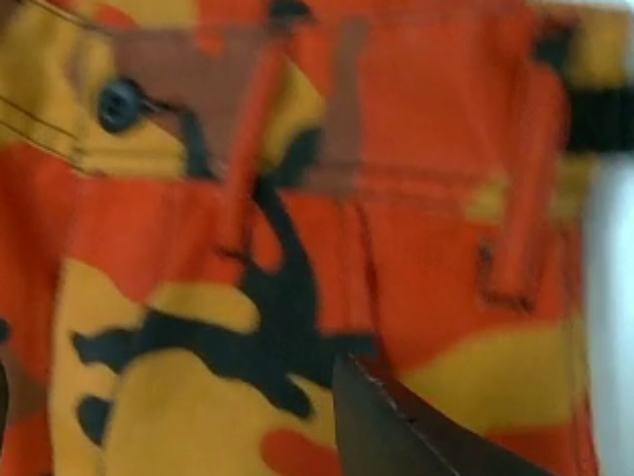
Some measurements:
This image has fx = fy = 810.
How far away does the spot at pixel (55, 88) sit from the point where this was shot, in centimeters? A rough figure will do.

25 centimeters.

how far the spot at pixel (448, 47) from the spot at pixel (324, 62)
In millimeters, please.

34 millimeters.

